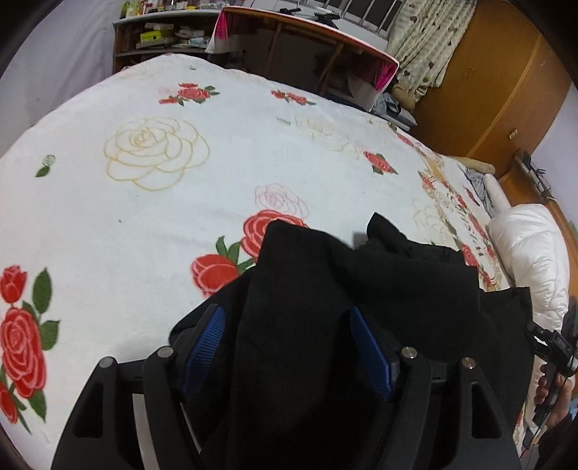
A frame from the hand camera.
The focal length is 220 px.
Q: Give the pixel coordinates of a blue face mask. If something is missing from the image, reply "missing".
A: missing
